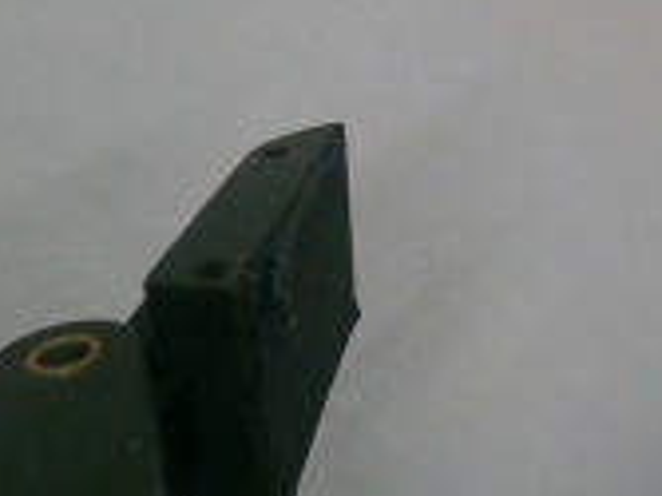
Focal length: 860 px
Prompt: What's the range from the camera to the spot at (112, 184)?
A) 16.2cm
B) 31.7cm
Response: A

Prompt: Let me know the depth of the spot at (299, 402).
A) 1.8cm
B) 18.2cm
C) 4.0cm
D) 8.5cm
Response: D

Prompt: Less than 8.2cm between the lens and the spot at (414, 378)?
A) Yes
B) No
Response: B

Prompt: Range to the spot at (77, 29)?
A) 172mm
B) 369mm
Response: A

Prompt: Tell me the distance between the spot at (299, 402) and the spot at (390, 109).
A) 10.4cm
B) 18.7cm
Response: A

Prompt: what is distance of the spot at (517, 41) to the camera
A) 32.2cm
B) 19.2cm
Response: B

